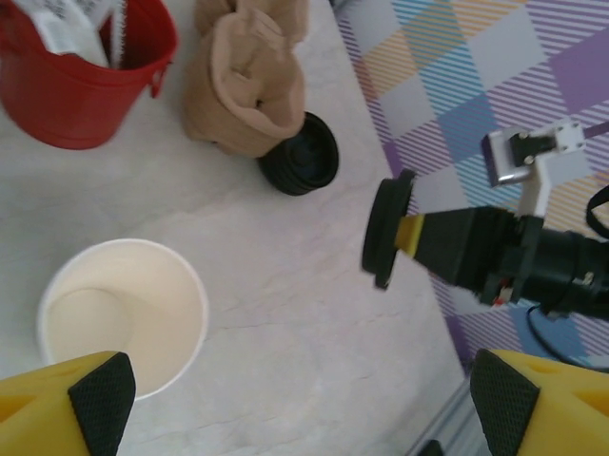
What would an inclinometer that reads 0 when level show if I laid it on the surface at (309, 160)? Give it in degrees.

about 11 deg

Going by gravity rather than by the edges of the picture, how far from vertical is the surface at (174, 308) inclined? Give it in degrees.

about 4 deg

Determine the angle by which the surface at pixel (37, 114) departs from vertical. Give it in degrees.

about 1 deg

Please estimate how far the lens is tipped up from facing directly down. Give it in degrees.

about 46 deg

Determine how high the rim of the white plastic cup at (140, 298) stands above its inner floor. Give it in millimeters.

about 109 mm

